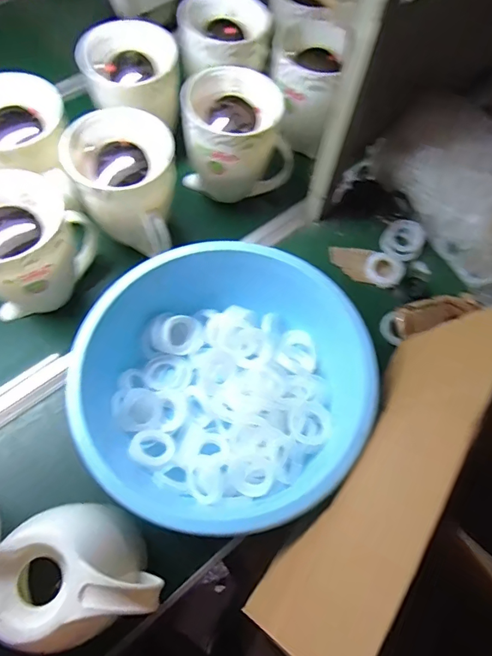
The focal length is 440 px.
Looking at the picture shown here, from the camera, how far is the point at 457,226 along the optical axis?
73.4cm

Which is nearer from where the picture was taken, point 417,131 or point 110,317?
point 110,317

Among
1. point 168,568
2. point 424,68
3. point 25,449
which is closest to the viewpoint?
point 25,449

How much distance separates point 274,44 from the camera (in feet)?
2.521

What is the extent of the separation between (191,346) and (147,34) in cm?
55.4

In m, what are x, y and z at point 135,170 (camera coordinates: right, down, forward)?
(-0.169, -0.239, 0.661)

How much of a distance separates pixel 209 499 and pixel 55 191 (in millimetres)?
445

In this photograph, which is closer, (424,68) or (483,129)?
(483,129)

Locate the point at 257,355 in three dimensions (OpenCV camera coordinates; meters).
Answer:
(0.016, 0.040, 0.641)

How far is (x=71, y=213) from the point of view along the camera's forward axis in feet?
2.069

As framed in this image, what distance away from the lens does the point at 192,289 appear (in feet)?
2.129

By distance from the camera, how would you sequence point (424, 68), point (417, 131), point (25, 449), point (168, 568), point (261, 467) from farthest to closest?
point (424, 68), point (417, 131), point (168, 568), point (25, 449), point (261, 467)

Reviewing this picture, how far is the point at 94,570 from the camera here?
0.415 metres

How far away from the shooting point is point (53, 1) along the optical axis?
1100mm

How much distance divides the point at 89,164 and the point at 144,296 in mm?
224

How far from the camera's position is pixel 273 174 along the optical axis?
800 millimetres

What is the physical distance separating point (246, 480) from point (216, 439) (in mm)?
72

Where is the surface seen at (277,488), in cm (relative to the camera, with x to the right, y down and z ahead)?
(4.0, 20.4, 55.3)

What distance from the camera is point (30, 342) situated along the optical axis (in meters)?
0.704

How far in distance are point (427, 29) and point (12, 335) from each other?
93.9cm

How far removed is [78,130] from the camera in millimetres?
626

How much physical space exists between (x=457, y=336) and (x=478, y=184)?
35.7 centimetres

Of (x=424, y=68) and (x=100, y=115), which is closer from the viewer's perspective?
(x=100, y=115)
